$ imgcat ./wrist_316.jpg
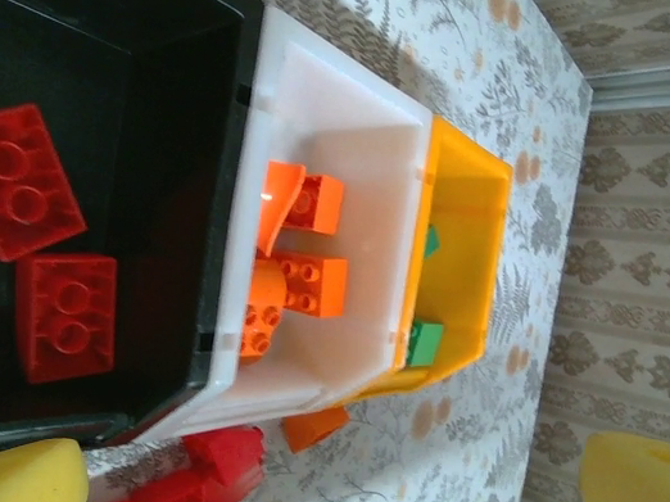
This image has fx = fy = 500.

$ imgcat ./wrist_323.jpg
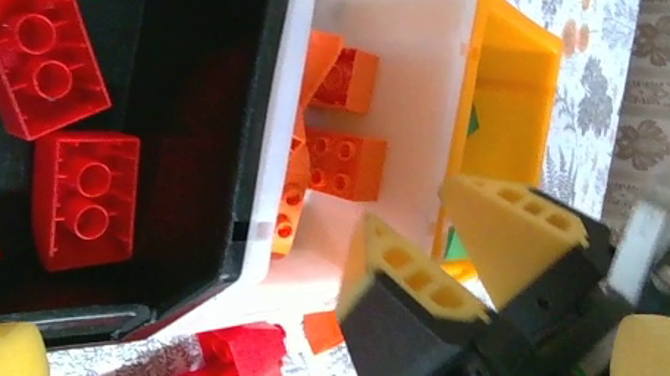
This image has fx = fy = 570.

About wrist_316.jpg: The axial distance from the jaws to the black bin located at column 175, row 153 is 12 cm.
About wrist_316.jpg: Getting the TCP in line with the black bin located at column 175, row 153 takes 6 cm left and 3 cm up.
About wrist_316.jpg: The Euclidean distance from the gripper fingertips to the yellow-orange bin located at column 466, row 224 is 30 cm.
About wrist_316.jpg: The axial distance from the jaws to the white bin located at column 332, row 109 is 20 cm.
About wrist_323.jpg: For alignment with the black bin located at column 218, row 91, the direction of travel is left.
